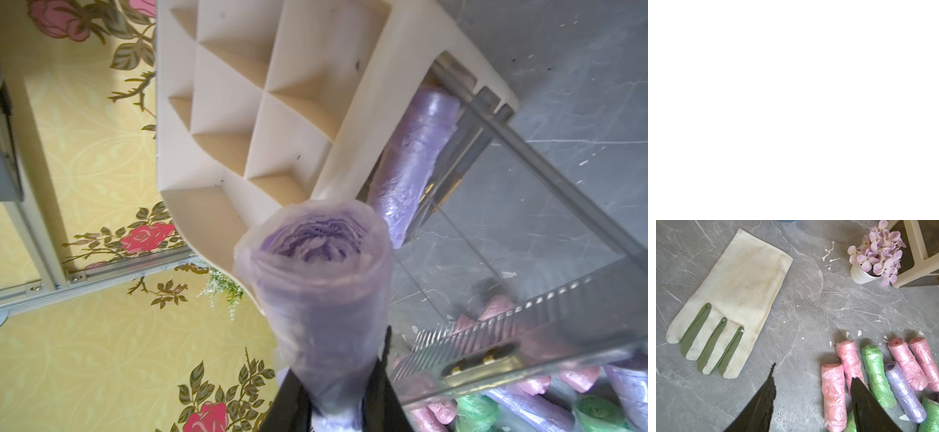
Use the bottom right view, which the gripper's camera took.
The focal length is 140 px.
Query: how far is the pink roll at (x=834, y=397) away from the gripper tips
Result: about 18.2 cm
